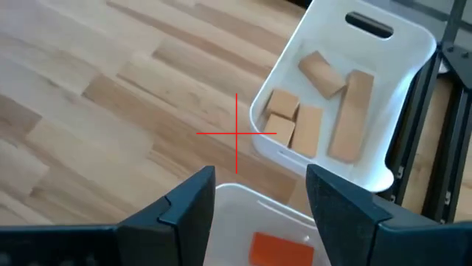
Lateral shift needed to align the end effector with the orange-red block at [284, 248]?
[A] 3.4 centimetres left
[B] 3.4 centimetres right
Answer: B
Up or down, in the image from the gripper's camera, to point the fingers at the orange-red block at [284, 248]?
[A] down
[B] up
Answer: A
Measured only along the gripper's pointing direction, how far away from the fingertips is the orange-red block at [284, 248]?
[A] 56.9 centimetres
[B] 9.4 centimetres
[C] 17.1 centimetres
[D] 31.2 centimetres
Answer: B
